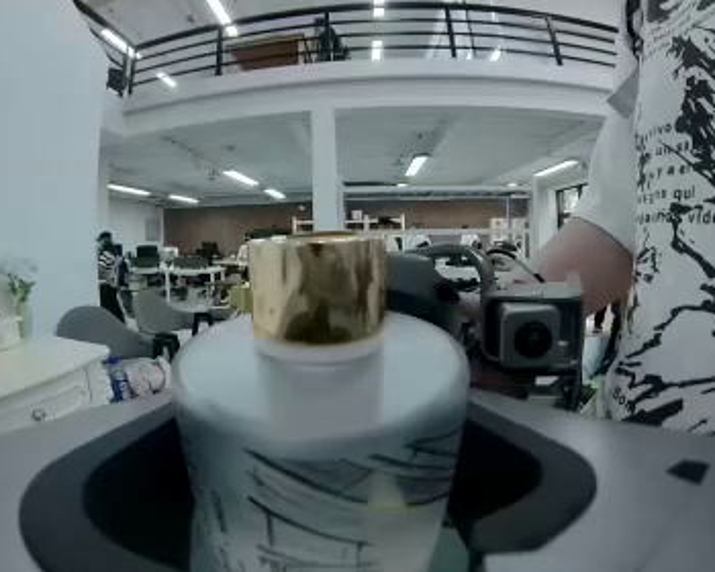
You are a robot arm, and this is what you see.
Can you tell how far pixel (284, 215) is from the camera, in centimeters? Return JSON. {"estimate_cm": 601.0}
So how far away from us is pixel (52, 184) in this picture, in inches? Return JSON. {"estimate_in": 33.0}
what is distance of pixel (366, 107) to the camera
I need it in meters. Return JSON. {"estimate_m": 2.741}
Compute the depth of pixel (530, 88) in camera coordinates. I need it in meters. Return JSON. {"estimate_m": 2.690}
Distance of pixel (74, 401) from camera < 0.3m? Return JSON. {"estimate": false}
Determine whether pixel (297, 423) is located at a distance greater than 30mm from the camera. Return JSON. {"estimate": true}
